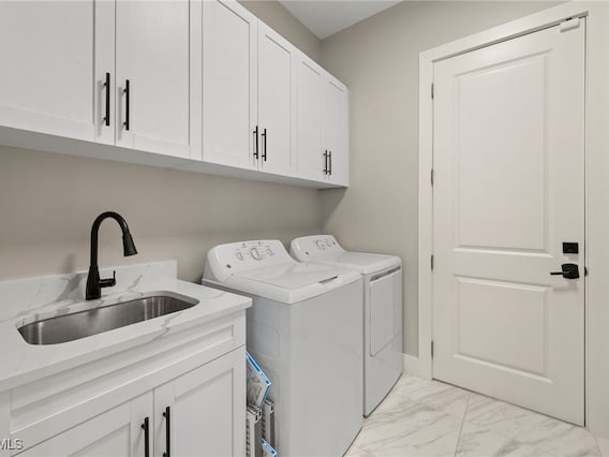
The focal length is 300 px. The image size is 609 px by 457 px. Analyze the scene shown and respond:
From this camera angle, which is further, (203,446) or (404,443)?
(404,443)

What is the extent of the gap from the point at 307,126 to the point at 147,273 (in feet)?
4.59

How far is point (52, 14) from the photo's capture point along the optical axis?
36.1 inches

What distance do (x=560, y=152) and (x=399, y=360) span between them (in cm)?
174

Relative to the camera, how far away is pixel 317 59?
9.29 feet

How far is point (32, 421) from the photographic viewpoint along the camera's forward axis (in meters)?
0.68

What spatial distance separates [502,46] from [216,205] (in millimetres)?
2144

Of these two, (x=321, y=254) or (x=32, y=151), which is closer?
(x=32, y=151)

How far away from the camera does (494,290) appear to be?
6.78 ft

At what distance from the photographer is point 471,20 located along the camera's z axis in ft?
6.90

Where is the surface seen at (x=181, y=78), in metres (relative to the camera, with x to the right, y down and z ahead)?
(-0.54, -0.66, 1.28)

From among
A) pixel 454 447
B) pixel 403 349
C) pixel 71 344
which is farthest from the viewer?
pixel 403 349

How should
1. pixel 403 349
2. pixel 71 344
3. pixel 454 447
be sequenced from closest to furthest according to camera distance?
1. pixel 71 344
2. pixel 454 447
3. pixel 403 349

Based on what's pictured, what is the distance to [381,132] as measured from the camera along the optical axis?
2486 mm

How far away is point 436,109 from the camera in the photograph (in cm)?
224

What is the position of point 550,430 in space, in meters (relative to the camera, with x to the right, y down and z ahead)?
(1.42, 1.17, 1.78)

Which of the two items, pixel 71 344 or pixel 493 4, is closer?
pixel 71 344

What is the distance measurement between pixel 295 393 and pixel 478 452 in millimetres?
1115

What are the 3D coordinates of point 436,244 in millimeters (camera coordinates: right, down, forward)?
(983, 116, 2266)

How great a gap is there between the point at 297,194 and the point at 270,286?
1.35 metres

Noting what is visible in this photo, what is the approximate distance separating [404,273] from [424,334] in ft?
1.56

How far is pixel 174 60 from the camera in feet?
4.11

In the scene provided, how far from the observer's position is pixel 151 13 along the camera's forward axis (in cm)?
117
